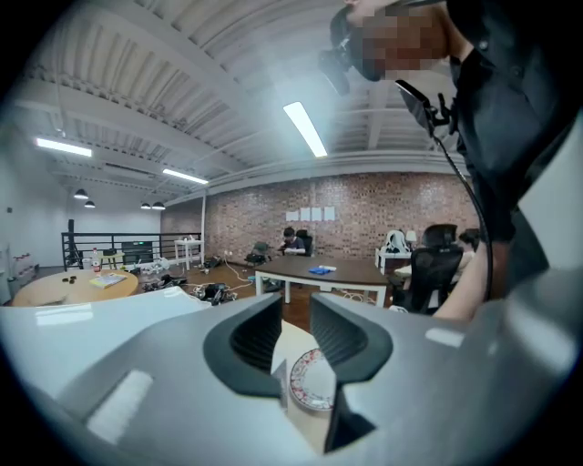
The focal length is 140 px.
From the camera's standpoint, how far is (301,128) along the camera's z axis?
4.718 ft

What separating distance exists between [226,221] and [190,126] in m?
2.73

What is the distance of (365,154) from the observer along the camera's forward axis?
7.149ft

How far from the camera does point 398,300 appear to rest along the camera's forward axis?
3.396 feet

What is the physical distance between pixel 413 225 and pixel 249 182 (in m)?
4.10

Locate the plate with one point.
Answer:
[310, 383]

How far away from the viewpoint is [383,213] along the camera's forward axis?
8.257 feet

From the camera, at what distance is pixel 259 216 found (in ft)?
11.63

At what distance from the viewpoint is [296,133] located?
7.512 ft

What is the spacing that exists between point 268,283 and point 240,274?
3.251 feet

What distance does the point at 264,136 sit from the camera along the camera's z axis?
92.97 inches

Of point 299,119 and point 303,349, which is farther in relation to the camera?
point 299,119

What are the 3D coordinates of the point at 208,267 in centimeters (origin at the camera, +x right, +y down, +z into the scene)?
(-228.0, 106.5, 332.9)

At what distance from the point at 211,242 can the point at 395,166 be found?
551.8 cm

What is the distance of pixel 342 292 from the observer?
2233 millimetres

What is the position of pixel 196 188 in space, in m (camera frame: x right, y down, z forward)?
(-3.298, -1.348, 4.093)

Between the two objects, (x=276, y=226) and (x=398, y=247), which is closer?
(x=398, y=247)

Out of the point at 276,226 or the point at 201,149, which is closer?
the point at 201,149
